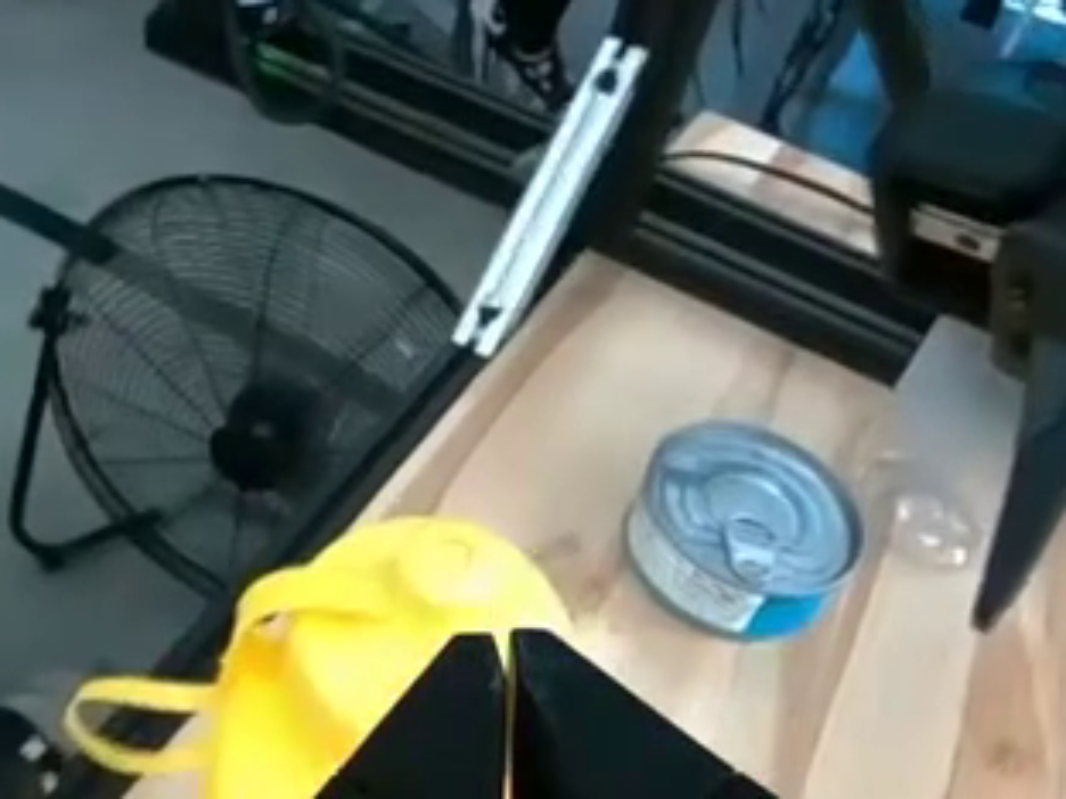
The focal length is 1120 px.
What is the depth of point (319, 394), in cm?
111.9
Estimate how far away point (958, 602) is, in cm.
45.0
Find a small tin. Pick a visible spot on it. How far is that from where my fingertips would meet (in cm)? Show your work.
Where the fingertips would meet: pixel (526, 692), depth ≈ 10.9 cm
Small tin: pixel (746, 527), depth ≈ 41.6 cm
Ahead = object depth − fingertip depth = 41.6 − 10.9 = 30.7 cm
Right of the fingertips ≈ 11.2 cm
Down from the fingertips ≈ -0.9 cm
Total distance = √(ahead² + right² + down²) = √(30.7² + 11.2² + (-0.9)²) = 32.7 cm
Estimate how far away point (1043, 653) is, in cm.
43.9
